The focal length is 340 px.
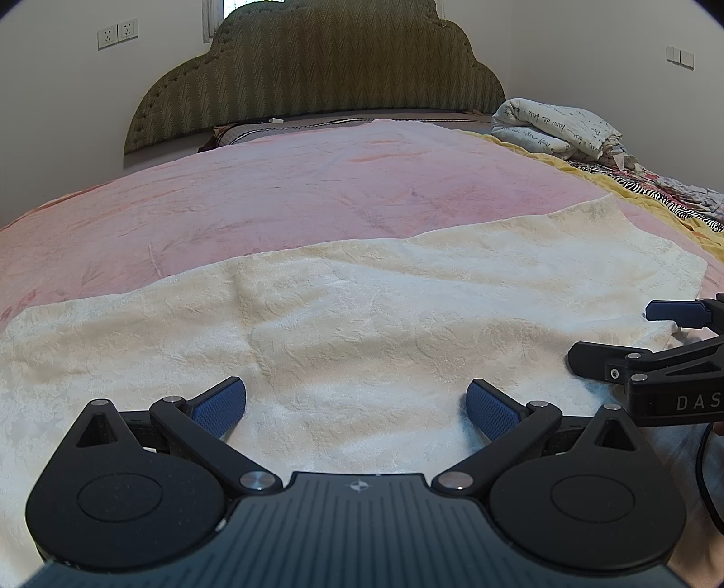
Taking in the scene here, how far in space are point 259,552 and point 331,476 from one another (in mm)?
24

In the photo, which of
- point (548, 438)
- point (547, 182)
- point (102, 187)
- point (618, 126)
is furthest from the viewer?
point (618, 126)

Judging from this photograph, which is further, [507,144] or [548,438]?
[507,144]

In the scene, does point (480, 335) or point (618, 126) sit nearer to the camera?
point (480, 335)

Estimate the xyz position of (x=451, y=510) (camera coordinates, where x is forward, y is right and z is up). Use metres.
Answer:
(0.051, 0.017, -0.037)

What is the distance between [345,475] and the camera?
0.062 m

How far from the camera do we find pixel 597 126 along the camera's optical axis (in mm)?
770

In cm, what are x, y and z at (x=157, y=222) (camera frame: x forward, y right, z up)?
(29.8, -20.4, 8.2)

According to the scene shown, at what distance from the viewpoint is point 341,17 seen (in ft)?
3.677

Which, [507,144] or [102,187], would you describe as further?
[507,144]

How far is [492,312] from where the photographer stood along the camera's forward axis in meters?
0.166

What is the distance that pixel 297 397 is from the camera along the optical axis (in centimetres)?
13.1

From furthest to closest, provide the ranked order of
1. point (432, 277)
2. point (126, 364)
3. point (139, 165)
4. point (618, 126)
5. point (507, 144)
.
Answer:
point (618, 126), point (139, 165), point (507, 144), point (432, 277), point (126, 364)

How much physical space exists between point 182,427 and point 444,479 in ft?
0.213

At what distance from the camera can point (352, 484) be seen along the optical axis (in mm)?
59

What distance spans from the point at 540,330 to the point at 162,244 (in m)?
0.291

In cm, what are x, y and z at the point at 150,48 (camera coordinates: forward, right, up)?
(86.7, -82.0, 101.5)

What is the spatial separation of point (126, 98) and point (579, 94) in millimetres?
2364

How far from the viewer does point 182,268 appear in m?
0.224

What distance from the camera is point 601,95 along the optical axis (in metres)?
1.297

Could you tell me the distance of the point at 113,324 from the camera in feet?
0.478

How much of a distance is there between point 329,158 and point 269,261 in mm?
325

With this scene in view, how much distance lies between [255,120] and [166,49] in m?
0.531
